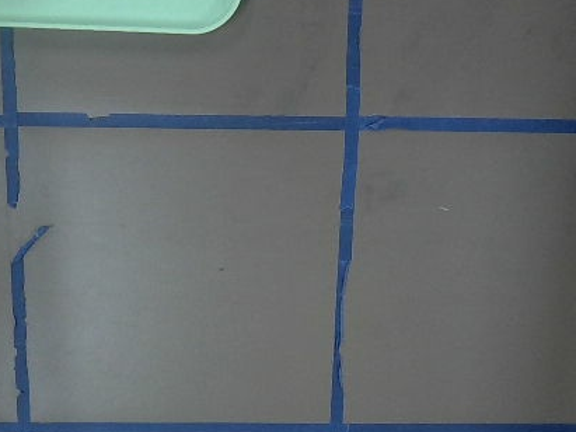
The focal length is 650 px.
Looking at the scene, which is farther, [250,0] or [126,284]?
[126,284]

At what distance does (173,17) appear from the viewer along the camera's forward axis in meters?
0.448

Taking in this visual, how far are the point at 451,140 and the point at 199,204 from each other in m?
0.190

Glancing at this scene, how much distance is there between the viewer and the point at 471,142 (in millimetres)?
483

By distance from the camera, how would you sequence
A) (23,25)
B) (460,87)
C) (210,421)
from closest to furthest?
(23,25), (460,87), (210,421)

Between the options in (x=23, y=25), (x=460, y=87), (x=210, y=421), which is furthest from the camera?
(x=210, y=421)

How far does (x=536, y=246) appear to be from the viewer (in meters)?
0.502

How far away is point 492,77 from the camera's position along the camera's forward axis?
0.476 metres

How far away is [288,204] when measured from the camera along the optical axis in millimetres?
481

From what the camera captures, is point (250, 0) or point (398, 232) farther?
point (398, 232)

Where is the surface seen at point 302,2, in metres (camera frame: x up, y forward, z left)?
(0.148, 0.456, -0.009)

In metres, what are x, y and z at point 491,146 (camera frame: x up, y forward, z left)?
(0.051, 0.485, -0.148)

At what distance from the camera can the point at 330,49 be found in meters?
0.463

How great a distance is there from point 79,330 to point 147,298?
2.31 inches

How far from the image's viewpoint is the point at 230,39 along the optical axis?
0.456m

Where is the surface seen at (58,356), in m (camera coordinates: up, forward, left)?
(-0.108, 0.489, 0.176)

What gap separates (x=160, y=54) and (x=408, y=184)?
0.662ft

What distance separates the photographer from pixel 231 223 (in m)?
0.481

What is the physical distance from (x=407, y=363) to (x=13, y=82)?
14.17 inches

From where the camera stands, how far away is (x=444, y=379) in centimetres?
51.6

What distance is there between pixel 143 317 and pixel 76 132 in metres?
0.146

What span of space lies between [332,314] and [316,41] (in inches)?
7.97
